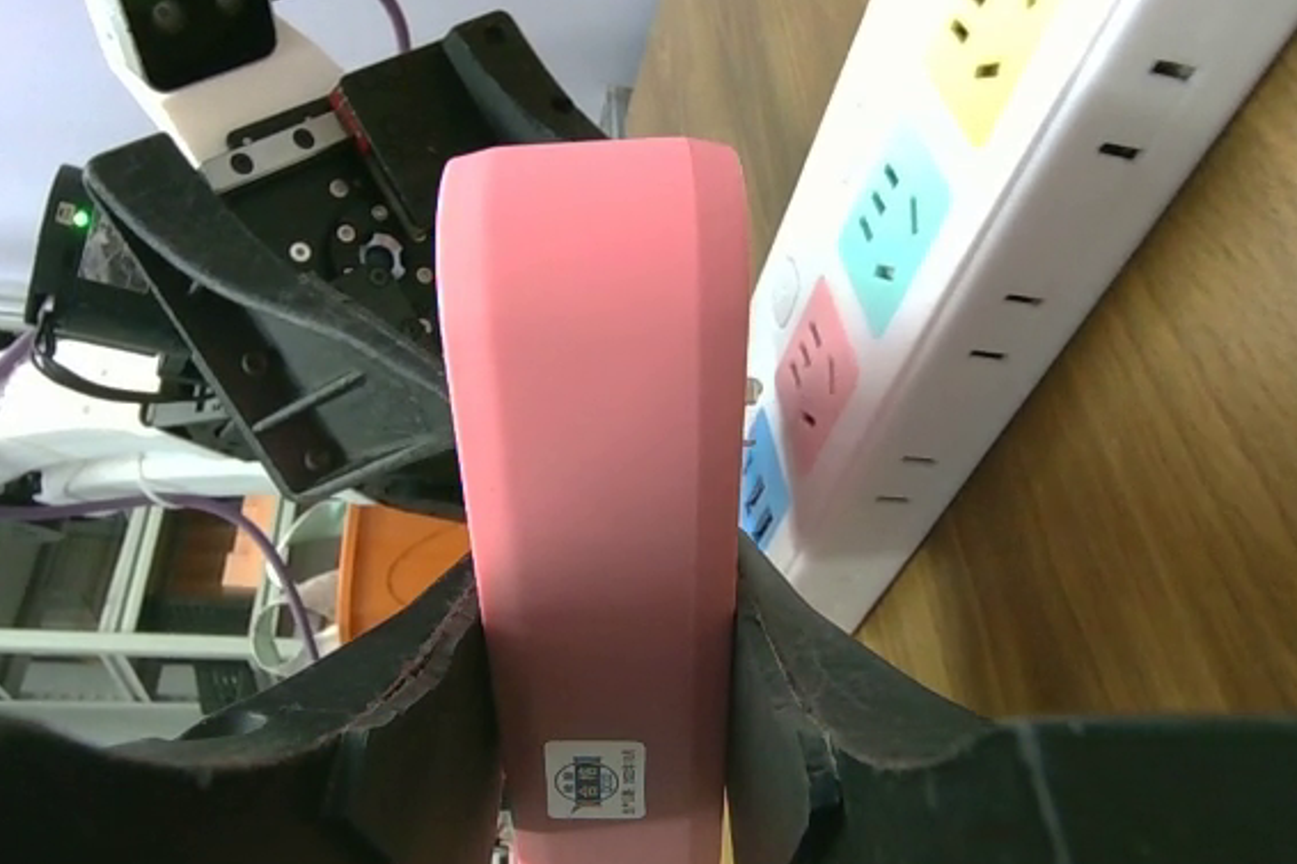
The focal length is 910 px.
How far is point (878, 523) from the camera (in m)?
0.201
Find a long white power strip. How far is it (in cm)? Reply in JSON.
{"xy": [1066, 33], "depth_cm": 12.7}
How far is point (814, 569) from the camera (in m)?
0.212
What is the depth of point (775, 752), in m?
0.069
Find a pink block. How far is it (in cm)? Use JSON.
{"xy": [592, 260], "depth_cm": 8.8}
